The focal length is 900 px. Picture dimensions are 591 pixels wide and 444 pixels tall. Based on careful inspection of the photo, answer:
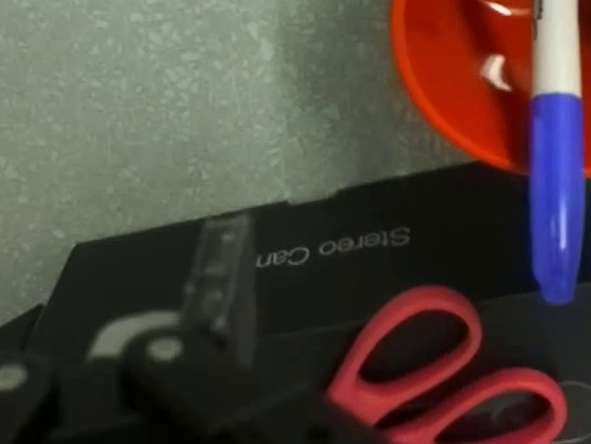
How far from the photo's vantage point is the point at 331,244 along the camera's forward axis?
0.319 m

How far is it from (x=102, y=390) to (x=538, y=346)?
0.632 ft

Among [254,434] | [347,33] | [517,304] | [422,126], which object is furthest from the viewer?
[422,126]

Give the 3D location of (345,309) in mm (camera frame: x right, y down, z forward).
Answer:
(16, 27, 288)

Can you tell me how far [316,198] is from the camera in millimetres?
353

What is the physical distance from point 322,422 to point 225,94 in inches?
9.62

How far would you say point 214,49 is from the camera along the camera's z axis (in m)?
0.318

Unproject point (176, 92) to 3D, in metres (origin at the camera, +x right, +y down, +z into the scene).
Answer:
(-0.044, -0.048, 0.330)

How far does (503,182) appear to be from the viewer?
318 millimetres

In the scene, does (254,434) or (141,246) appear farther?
(141,246)

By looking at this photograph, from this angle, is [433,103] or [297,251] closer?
[433,103]

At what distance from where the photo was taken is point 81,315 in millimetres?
333

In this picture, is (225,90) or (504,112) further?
(225,90)

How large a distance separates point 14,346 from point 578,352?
0.231m

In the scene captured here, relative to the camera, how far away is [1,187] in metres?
0.365

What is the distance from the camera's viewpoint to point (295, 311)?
0.295 metres

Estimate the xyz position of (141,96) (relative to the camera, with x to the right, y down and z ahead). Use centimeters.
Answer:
(-5.7, -4.7, 33.2)

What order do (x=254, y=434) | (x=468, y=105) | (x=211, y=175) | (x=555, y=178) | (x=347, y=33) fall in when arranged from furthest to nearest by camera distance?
(x=211, y=175) > (x=347, y=33) > (x=468, y=105) > (x=555, y=178) > (x=254, y=434)

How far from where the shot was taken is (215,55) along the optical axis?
319 mm

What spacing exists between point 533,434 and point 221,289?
18.9 centimetres

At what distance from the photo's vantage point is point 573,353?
0.924 feet

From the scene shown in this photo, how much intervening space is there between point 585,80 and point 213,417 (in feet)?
0.609

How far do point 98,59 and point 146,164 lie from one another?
47 millimetres
